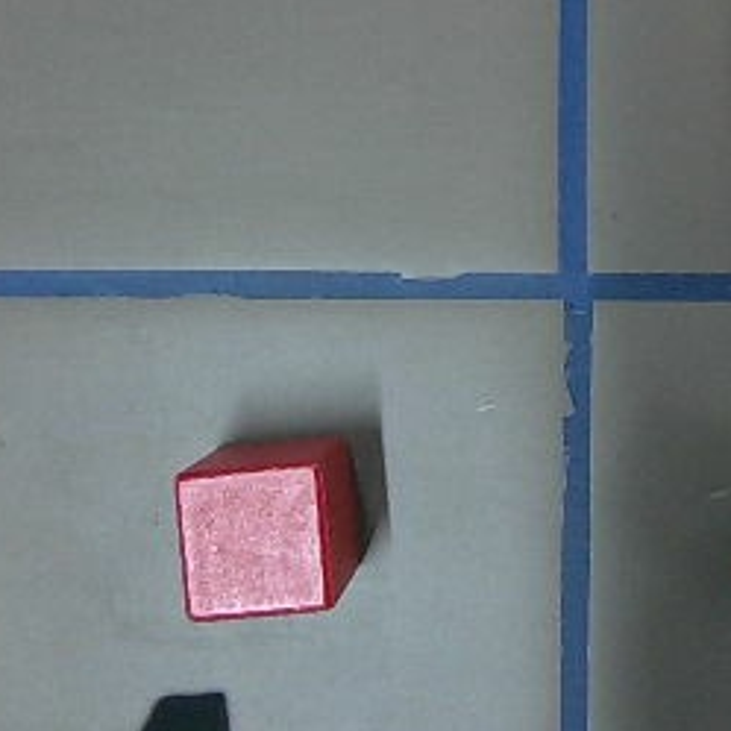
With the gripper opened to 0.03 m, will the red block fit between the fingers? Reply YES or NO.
NO
